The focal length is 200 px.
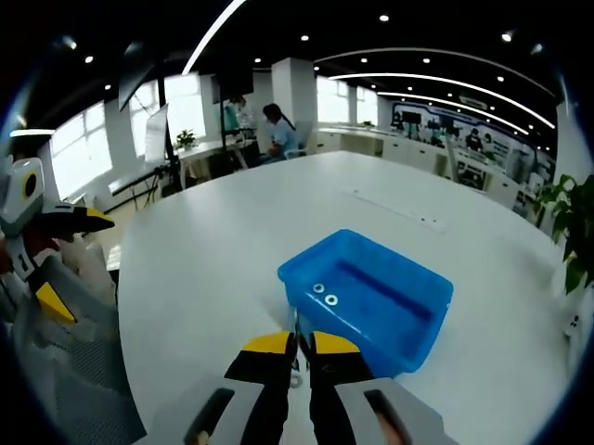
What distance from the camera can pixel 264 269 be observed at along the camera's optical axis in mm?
282

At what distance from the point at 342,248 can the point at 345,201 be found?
0.234 meters

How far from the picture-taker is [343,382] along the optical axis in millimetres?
54

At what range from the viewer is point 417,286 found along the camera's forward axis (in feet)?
0.653

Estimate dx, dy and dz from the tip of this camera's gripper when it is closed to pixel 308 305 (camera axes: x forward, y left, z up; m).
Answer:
(0.059, -0.005, -0.007)

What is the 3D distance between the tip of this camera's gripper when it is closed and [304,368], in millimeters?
76

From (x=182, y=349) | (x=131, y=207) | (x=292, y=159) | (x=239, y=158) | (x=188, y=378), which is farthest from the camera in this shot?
(x=131, y=207)

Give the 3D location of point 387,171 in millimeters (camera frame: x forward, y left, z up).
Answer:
(721, -362, 261)

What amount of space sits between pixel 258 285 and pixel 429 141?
5.639m

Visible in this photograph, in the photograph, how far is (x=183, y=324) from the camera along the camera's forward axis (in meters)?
0.196

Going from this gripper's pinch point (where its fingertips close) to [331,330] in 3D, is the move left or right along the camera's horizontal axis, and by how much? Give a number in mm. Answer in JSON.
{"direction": "right", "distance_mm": 28}

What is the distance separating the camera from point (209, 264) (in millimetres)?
290

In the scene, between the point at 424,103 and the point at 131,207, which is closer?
the point at 131,207

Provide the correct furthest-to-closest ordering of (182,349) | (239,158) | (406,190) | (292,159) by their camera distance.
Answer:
(239,158)
(292,159)
(406,190)
(182,349)

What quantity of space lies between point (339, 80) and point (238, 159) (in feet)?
14.642

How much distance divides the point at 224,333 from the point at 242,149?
2322mm

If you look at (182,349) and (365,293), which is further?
(365,293)

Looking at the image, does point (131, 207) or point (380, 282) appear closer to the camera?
point (380, 282)

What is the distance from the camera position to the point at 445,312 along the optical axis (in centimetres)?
13.6

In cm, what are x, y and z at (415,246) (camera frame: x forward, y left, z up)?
(31.3, -21.0, -2.0)

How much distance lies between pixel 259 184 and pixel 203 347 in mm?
510

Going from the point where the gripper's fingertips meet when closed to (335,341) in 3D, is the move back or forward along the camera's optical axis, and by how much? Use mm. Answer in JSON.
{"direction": "back", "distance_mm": 40}

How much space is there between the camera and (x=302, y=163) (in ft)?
2.704

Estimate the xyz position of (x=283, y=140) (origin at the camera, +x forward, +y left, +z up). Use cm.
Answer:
(196.9, 17.4, 104.0)

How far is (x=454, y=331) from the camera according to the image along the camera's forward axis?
0.542ft

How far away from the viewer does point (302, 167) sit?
0.758 meters

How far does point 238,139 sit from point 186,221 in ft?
6.692
